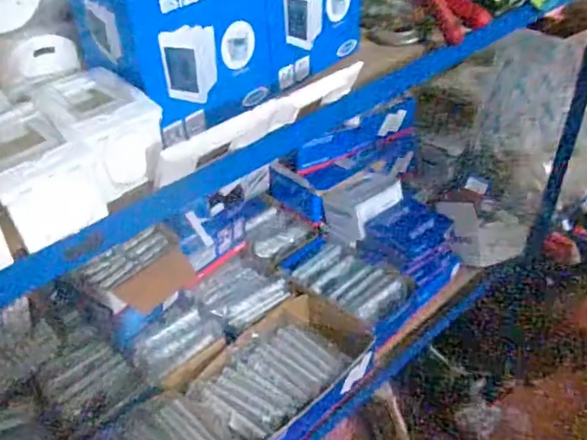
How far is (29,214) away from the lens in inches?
14.18

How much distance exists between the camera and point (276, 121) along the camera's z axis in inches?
19.40

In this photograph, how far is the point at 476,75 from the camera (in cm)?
126.2

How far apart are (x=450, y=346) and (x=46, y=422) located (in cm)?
105.5

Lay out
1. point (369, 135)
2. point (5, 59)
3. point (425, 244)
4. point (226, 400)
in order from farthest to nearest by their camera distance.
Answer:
point (369, 135), point (425, 244), point (226, 400), point (5, 59)

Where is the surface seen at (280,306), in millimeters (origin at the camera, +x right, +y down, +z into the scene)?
(-25, 151, 973)

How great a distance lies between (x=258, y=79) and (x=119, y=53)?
151mm

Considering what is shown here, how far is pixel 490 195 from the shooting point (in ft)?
3.79

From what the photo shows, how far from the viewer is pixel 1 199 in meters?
0.34

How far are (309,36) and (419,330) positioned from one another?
668mm

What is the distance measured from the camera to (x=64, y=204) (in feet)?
1.25

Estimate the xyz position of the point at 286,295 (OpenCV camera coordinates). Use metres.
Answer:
(-0.015, 0.134, 0.987)

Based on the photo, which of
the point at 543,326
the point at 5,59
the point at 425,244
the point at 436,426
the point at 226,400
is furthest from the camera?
the point at 543,326

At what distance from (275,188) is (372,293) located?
30.8cm

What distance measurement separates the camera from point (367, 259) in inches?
41.63

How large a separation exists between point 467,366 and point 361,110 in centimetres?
76.0

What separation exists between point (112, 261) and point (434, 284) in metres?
0.59

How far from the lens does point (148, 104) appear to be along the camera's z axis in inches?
16.90

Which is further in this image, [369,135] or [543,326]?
[543,326]

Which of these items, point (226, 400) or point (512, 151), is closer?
point (226, 400)

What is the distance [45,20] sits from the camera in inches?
19.97

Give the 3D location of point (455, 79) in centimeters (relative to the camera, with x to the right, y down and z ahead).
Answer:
(35.9, -31.8, 128.2)

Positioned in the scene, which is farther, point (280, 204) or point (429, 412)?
point (429, 412)
